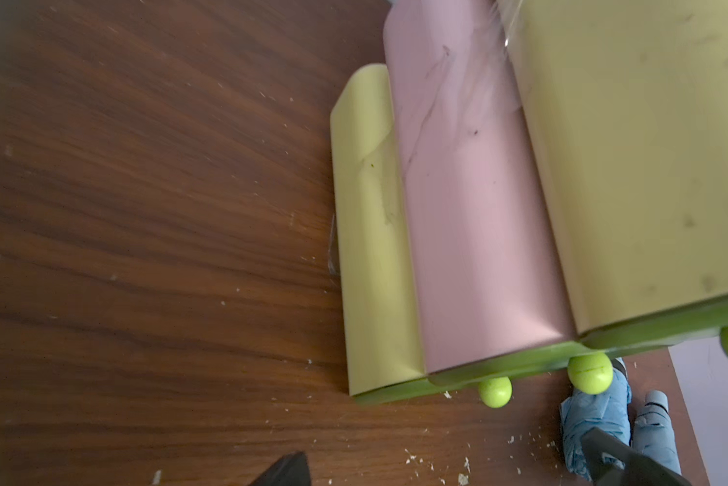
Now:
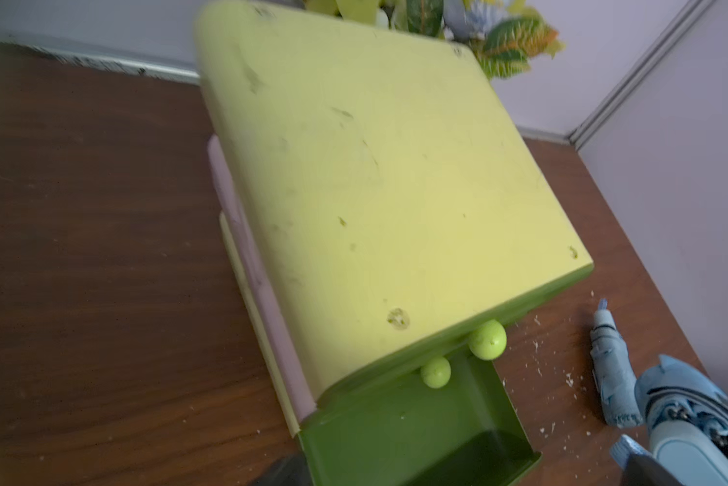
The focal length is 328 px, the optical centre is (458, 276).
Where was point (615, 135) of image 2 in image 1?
hidden
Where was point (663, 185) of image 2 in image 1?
hidden
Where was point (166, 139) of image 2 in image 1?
out of view
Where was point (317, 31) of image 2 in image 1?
out of view
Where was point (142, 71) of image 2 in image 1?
out of view
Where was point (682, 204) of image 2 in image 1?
hidden
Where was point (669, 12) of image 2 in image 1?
out of view
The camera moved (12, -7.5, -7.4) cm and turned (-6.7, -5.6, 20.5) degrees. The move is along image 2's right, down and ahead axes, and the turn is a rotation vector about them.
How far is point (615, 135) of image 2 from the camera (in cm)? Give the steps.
Match in image 1: hidden, so can't triangulate
Depth: about 76.5 cm
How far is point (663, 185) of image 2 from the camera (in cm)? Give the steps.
Match in image 1: hidden, so can't triangulate
Depth: about 70.1 cm
